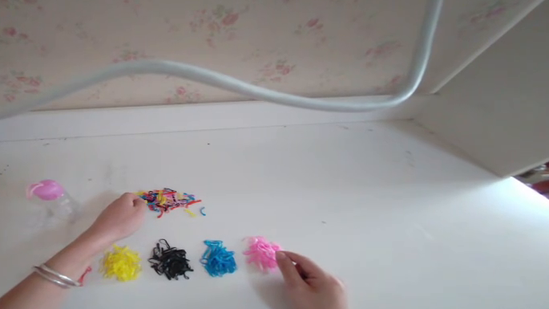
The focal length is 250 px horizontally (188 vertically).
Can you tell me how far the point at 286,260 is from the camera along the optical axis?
383 millimetres

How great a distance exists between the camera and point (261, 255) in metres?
0.413

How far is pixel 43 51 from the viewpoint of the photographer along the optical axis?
0.353 m

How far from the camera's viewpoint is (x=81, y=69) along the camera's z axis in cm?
41.3

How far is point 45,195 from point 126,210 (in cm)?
12.0

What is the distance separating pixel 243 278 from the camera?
37.7cm

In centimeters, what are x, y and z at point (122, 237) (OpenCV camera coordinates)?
(-20.3, 15.4, 29.2)

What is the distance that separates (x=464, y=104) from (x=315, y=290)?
759 mm

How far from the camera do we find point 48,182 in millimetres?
262

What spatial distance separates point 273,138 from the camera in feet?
2.331

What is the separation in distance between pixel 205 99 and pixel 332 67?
1.004ft

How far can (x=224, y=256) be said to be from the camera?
389mm

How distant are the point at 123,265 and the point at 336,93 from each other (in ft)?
2.447

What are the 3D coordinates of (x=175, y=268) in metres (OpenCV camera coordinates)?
(-0.142, 0.233, 0.346)

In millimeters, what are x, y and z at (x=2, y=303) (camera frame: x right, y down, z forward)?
(-261, 199, 156)

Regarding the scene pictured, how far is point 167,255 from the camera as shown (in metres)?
0.352
